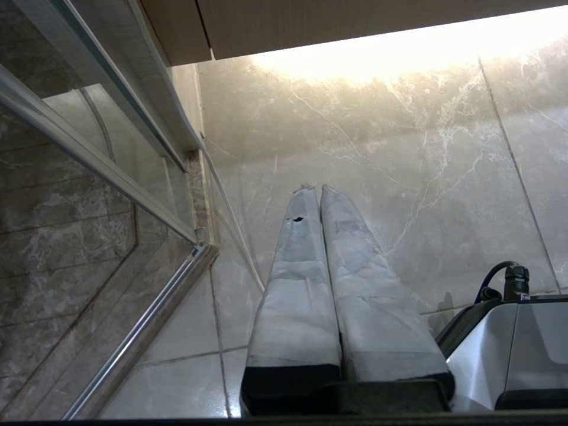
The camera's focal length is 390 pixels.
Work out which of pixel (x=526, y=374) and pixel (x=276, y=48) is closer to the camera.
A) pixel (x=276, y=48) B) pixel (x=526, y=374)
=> B)
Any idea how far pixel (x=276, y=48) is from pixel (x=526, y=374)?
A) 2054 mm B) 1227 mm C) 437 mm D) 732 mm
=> C)
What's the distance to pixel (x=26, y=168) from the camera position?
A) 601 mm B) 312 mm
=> A)
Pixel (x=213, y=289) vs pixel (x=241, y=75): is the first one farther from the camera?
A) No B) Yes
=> A)
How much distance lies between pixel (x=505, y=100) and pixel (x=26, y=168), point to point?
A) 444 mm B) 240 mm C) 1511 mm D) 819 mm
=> D)
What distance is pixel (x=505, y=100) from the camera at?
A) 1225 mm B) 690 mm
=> B)
